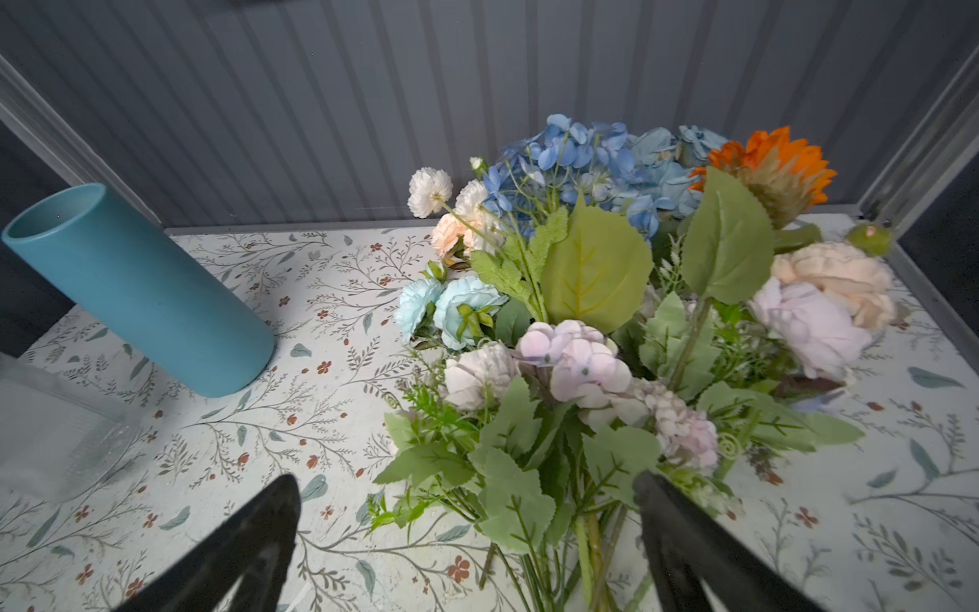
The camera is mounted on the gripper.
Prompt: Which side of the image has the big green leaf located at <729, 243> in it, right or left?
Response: right

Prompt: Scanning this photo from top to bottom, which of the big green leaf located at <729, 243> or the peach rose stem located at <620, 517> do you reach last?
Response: the peach rose stem

